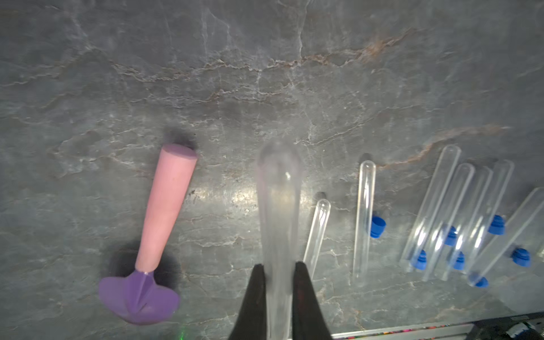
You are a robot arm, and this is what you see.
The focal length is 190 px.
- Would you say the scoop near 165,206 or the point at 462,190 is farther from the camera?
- the point at 462,190
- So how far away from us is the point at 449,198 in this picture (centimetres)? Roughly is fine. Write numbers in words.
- twenty-two centimetres
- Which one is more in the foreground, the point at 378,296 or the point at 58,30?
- the point at 58,30
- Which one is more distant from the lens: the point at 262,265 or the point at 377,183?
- the point at 377,183
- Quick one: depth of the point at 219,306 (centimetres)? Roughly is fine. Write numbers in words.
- twenty-two centimetres
